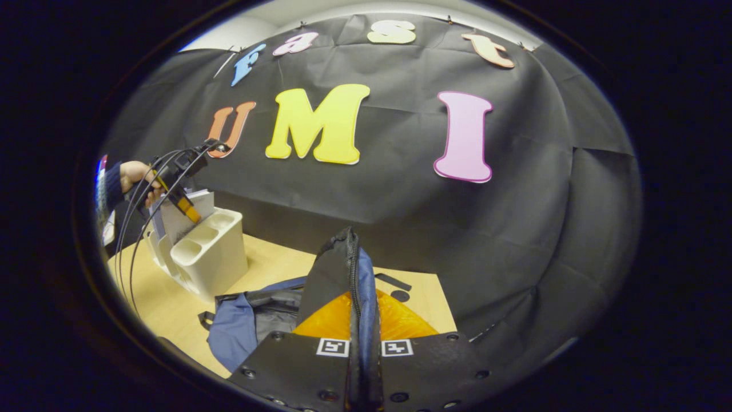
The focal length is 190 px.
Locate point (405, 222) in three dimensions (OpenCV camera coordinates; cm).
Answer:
(12.2, -0.2, 52.4)

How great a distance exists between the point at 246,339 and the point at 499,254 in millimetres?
712

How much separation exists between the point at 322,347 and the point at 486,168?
0.52 m

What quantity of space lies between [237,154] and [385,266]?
76.3 centimetres

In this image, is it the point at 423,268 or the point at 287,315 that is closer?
the point at 287,315

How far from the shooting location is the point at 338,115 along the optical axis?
0.48 metres

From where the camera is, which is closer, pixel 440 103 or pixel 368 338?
pixel 368 338

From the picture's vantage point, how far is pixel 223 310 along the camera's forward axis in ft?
0.90

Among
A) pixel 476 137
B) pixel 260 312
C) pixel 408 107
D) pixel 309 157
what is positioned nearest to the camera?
pixel 260 312

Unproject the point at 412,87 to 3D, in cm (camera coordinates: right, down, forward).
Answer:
(14.6, -45.0, 40.3)

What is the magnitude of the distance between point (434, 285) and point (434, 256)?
0.366 ft

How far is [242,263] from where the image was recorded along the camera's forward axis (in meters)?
0.43

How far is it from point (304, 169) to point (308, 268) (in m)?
0.36

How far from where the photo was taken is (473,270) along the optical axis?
20.53 inches

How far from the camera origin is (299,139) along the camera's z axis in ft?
1.75

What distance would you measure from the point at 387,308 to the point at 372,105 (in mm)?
563

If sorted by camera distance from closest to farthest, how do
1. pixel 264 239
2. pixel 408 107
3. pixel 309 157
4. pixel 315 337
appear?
1. pixel 315 337
2. pixel 408 107
3. pixel 309 157
4. pixel 264 239

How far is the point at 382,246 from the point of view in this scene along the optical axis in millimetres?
579

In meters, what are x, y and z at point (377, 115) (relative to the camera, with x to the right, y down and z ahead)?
(0.042, -0.344, 0.454)

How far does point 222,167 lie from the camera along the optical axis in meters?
0.61

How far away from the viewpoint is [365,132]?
477mm

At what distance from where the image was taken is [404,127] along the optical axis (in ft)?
1.45
